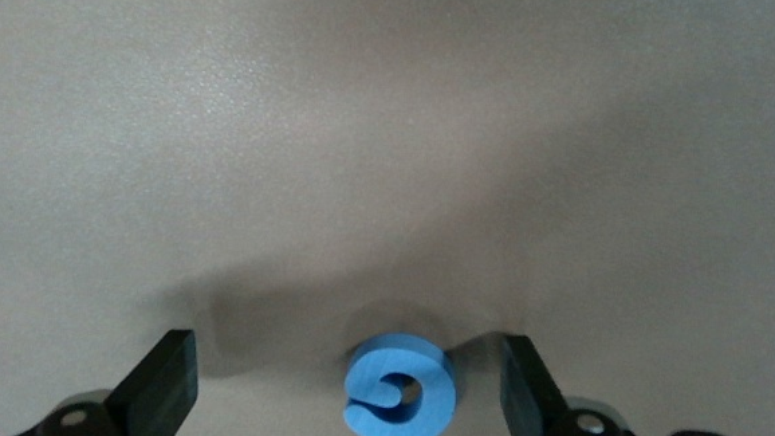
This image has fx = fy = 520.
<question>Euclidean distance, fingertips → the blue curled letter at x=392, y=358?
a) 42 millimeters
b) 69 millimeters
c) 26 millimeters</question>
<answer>c)</answer>
